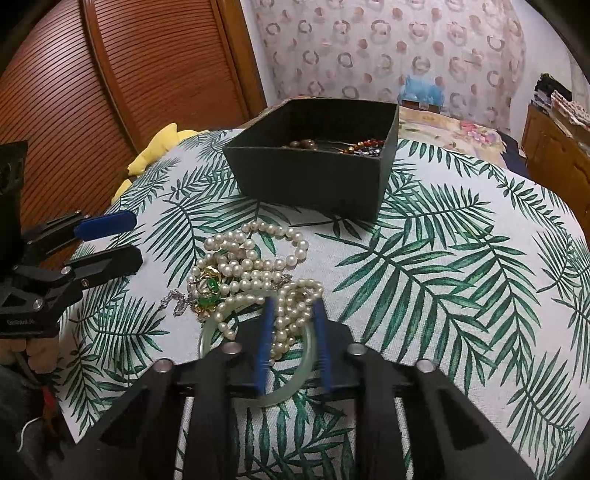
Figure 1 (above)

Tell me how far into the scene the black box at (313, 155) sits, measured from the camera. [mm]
139

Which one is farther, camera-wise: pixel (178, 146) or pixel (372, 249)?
pixel (178, 146)

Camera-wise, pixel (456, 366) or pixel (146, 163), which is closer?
pixel (456, 366)

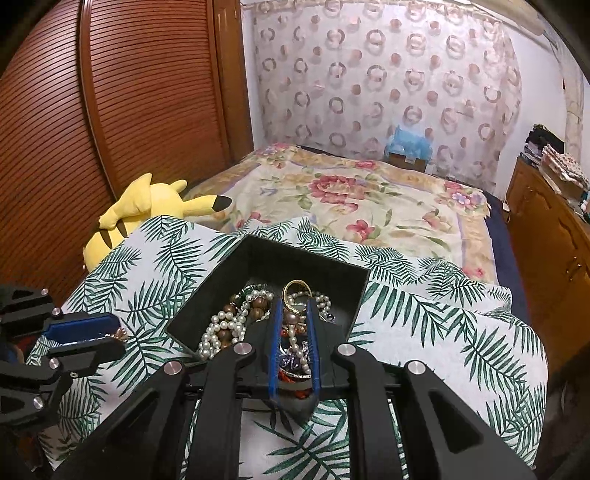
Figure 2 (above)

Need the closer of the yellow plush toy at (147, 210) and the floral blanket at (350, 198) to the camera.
yellow plush toy

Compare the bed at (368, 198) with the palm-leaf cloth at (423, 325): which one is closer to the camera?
palm-leaf cloth

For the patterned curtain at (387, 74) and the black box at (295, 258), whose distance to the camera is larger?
patterned curtain

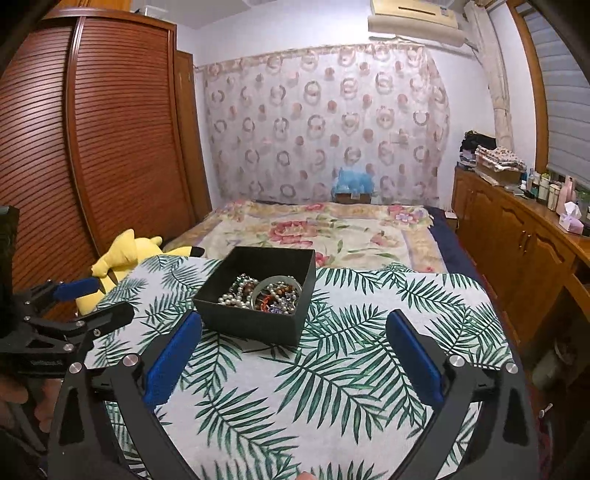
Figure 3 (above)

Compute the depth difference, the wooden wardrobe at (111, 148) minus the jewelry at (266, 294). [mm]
409

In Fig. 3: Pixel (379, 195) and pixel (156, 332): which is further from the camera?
pixel (379, 195)

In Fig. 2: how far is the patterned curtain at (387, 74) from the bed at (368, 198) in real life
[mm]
1256

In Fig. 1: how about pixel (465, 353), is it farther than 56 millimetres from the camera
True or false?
true

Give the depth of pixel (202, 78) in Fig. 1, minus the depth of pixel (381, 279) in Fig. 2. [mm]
274

